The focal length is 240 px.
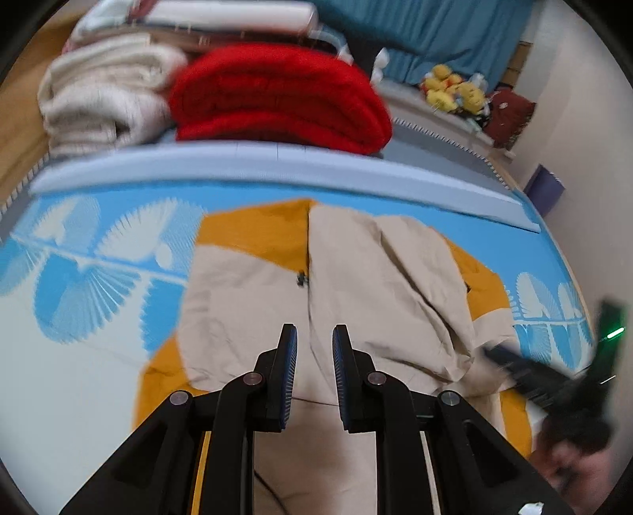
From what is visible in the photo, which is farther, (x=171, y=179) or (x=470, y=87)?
(x=470, y=87)

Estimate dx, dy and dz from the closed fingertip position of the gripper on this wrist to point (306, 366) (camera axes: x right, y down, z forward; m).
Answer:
(-0.009, 0.076, 0.133)

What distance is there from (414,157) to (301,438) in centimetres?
81.4

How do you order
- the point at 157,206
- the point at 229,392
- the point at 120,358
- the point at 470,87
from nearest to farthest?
the point at 229,392, the point at 120,358, the point at 157,206, the point at 470,87

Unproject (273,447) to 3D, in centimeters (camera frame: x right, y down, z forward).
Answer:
(-4.3, 18.5, 20.2)

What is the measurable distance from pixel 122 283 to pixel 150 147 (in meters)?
0.36

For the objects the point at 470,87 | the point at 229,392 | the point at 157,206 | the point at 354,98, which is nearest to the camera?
the point at 229,392

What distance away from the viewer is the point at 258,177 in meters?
0.45

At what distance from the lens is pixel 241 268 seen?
30.1 centimetres

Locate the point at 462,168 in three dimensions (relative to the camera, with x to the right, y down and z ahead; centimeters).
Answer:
(59.1, -40.3, 79.0)

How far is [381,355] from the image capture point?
280mm

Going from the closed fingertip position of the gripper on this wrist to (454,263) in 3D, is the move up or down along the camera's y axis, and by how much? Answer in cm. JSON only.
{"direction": "up", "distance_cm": 4.4}

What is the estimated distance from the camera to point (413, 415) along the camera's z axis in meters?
0.06

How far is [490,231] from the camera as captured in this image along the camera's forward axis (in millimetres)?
560

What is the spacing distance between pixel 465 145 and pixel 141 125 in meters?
1.34

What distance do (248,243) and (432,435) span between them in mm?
303

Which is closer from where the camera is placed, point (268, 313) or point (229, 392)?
point (229, 392)

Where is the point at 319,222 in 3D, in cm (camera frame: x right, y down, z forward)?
(0.6, -6.8, 35.0)

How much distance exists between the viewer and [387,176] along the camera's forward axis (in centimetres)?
54.7

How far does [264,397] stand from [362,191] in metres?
0.49

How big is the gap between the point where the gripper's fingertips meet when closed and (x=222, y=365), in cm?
16.1

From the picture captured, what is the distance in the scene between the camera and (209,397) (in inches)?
2.88

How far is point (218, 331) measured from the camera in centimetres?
25.3

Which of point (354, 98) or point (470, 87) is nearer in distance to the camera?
point (354, 98)

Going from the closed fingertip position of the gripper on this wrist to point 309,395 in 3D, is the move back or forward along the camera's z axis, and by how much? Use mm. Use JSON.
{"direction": "forward", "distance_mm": 115}

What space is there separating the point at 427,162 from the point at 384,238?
0.54 metres

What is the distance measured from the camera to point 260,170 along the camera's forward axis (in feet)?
1.51
